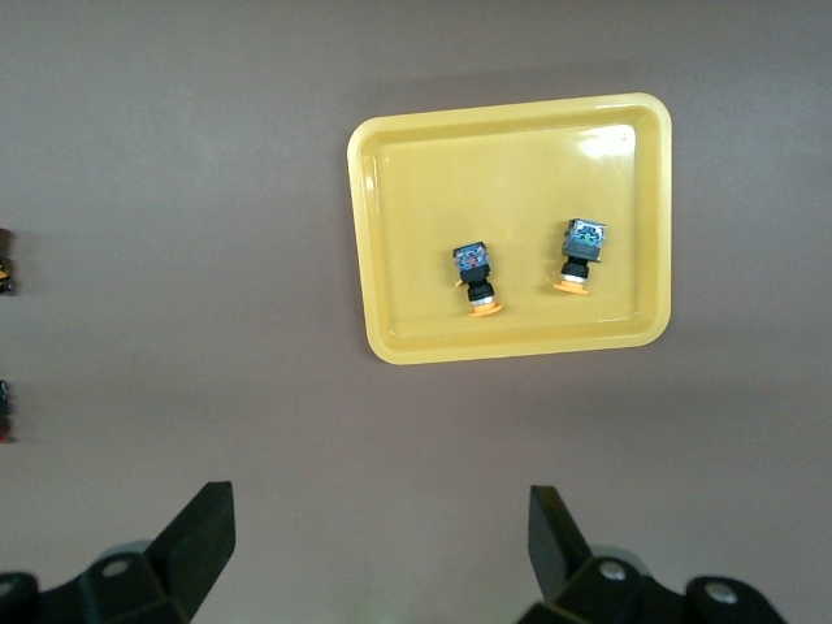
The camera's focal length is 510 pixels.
Query: The yellow tray — how wide is it in reality, in centimetres? Leave out the unit.
Result: 33
Query: How far does the yellow tray lie from the point of view of this shot, in centimetres? Leave out the unit.
Result: 55
